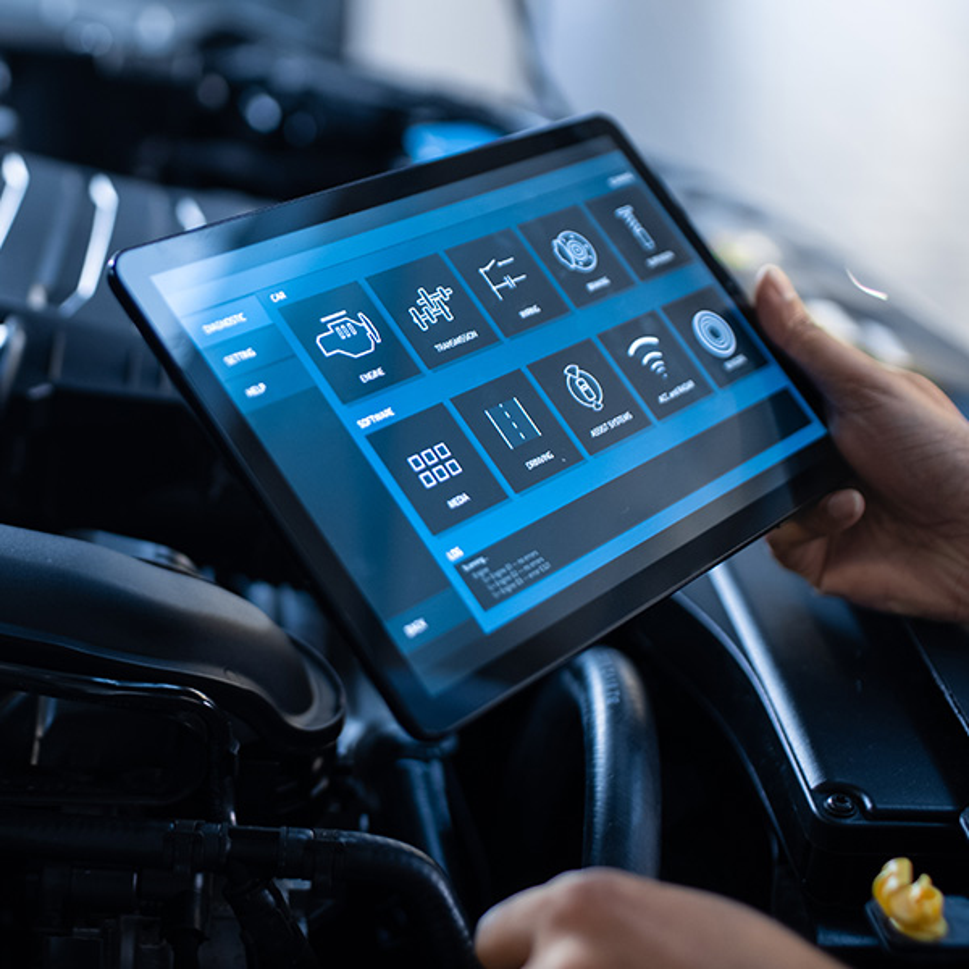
i need the depth for the tablet computer @ x=485, y=401
Say it as you would aloud.
Sixty-two centimetres
i need the depth for the yellow cap @ x=910, y=901
Say it as you would aloud.
Fifty-four centimetres
the tablet computer @ x=485, y=401, width
Say it as you would aloud.
Twenty-seven centimetres
